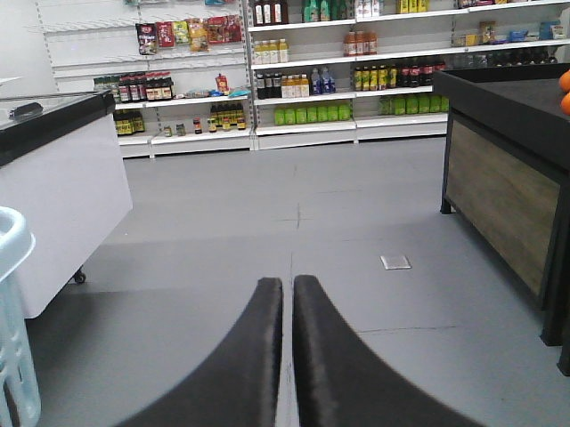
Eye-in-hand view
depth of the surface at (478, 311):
1.6 m.
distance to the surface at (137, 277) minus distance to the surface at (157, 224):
-0.6 m.
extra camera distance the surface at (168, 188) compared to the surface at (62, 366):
1.7 m.
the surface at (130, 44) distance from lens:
4.0 m.
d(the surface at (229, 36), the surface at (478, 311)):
3.2 m.
